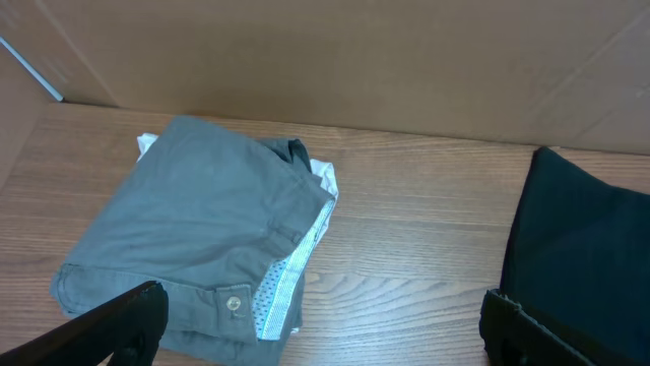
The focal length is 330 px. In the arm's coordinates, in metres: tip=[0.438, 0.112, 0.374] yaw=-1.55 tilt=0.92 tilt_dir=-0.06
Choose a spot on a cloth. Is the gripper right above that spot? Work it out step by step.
Cloth: pixel (210, 212)
Spot straight below the gripper: (293, 335)
Offset right in the image ≈ -0.110 m
Offset up in the image ≈ 0.134 m
Image right, in the arm's axes = (cos(yaw), sin(yaw)) = (cos(-1.55), sin(-1.55)) = (0.021, -1.000)
Image up, in the arm's axes = (-sin(yaw), cos(yaw)) = (1.000, 0.021)
Move = offset right × image right + offset up × image up = -0.110 × (0.021, -1.000) + 0.134 × (1.000, 0.021) = (0.132, 0.113) m
Goal = tip + move = (0.438, 0.112) + (0.132, 0.113) = (0.570, 0.225) m
Length of the move = √(0.132² + 0.113²) = 0.174 m
Lined up (within 0.02 m)? 0.174 ≥ 0.02, so no
